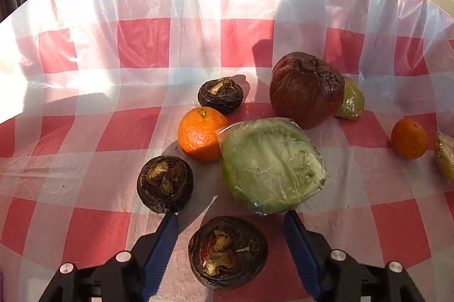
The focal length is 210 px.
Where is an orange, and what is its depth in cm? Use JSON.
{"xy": [197, 137], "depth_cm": 13.3}
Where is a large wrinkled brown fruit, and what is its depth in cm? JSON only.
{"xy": [307, 88], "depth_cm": 13.5}
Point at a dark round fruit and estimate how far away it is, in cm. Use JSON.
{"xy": [228, 249], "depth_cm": 9.4}
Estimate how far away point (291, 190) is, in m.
0.106
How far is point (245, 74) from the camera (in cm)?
21.5
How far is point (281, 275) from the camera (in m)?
0.106
